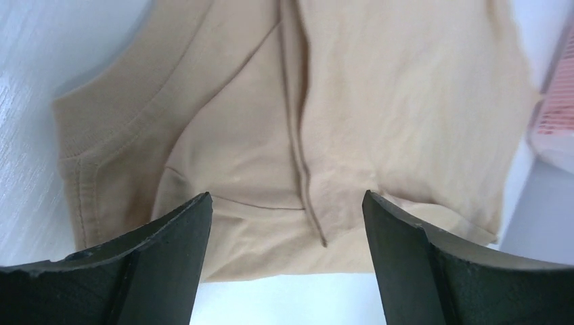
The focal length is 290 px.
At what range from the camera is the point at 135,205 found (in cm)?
14.8

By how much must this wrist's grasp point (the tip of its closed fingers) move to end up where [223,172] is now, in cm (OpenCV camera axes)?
(-3.8, -1.3, 2.5)

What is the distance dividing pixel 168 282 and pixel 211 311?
0.119 meters

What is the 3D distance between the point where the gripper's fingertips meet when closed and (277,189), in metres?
0.056

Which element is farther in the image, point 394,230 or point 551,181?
point 551,181

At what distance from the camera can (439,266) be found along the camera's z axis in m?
0.074

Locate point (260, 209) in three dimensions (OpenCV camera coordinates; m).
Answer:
(-0.021, 0.031, 0.199)

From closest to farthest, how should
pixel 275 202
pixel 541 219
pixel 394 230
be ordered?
pixel 394 230 < pixel 275 202 < pixel 541 219

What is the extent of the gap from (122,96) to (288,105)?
0.314 feet

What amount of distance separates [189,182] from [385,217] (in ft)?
0.346

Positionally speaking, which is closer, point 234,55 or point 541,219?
point 234,55

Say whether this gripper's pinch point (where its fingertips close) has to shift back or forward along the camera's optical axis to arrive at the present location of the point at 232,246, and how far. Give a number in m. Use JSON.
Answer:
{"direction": "forward", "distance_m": 0.043}

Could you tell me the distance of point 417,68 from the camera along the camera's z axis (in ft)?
0.902

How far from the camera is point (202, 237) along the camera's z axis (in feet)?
0.427

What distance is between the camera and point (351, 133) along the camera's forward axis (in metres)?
0.237

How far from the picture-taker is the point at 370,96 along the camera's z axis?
24.2cm

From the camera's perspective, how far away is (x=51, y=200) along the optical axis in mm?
125

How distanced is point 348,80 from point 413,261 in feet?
0.527

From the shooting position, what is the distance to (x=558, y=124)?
0.560m

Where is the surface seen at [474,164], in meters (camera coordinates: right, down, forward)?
(0.274, 0.001, 0.436)

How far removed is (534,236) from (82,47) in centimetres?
92.7

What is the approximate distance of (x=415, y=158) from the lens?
315mm

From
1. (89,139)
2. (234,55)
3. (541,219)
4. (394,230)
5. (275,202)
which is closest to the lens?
(394,230)

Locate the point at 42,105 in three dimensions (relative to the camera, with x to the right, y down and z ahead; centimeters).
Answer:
(-9.9, -2.3, 11.6)

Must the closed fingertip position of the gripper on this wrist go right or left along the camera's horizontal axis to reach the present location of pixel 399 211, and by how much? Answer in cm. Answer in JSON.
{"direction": "right", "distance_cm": 4.5}

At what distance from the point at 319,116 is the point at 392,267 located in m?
0.127
